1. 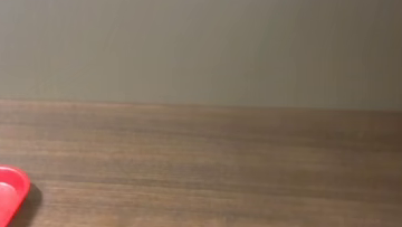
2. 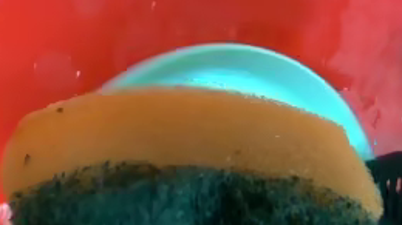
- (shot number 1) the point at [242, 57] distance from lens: 588 millimetres
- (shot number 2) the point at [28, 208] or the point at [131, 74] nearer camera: The point at [28, 208]
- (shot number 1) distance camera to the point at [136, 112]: 582 millimetres
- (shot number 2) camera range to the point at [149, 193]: 68 millimetres
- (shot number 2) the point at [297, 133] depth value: 80 millimetres
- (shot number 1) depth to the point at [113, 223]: 354 millimetres
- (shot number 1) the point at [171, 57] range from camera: 580 millimetres
